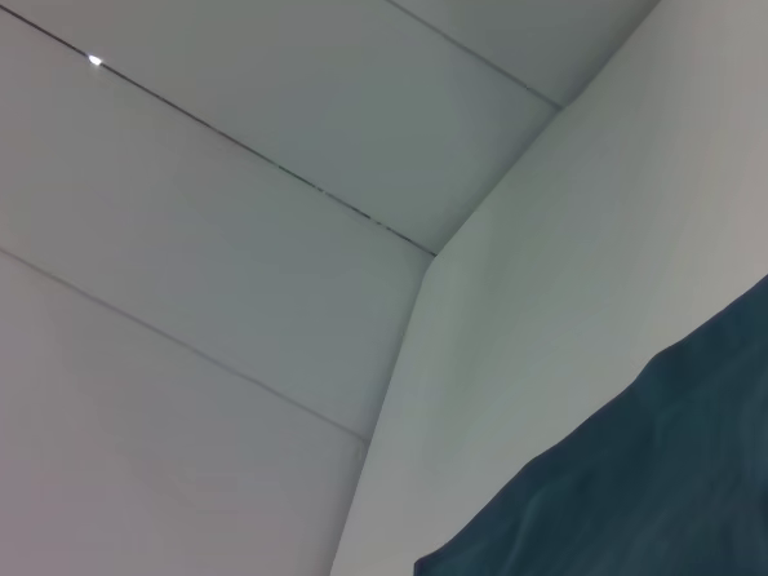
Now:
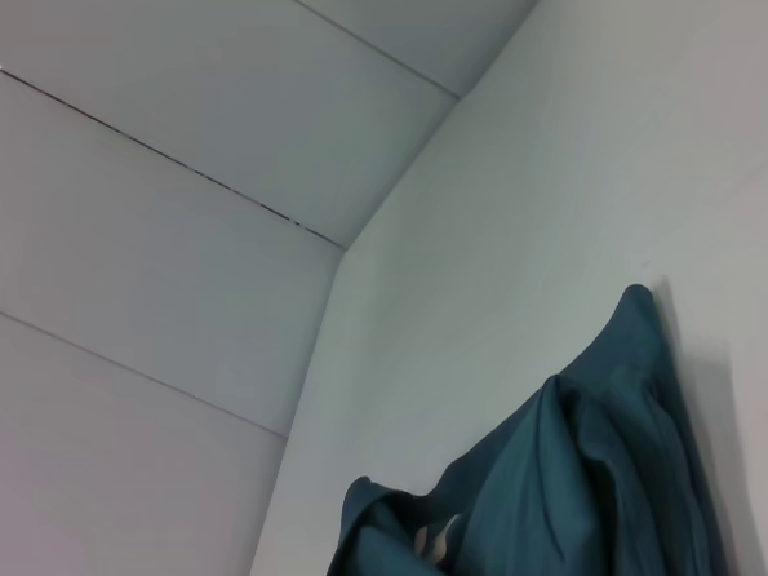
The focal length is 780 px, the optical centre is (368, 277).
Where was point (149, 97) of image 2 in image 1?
[249, 99]
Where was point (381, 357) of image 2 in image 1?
[471, 368]
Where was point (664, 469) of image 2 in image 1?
out of view
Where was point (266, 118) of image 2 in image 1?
[362, 122]
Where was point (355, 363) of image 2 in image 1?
[442, 372]
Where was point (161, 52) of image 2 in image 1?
[264, 55]
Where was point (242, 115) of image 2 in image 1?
[338, 119]
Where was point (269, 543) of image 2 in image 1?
[349, 545]
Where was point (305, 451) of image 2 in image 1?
[388, 456]
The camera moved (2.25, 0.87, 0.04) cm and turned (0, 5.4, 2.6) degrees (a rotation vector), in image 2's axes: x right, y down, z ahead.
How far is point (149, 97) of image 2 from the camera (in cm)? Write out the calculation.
Same point in image 1: (249, 99)
Lens distortion: small
Corrected for the turn = (249, 99) rotated by (0, -5.4, -2.6) degrees = (164, 103)
Shift in x = 164 - 149 = 15 px
Pixels from centre = 164 - 368 = -204 px
Depth = (focal length × move right - pixels from centre × move ahead) / shift = (780 × 2.25 - (-204) × 0.04) / 15 = (1755 - (-8.16)) / 15 = 1763.16 / 15 = 117.5 cm
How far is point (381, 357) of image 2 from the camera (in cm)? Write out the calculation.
Same point in image 1: (471, 368)
Lens distortion: small
Corrected for the turn = (471, 368) rotated by (0, -5.4, -2.6) degrees = (401, 364)
Shift in x = 401 - 381 = 20 px
Pixels from centre = 401 - 368 = 33 px
Depth = (focal length × move right - pixels from centre × move ahead) / shift = (780 × 2.25 - 33 × 0.04) / 20 = (1755 - 1.32) / 20 = 1753.68 / 20 = 87.7 cm
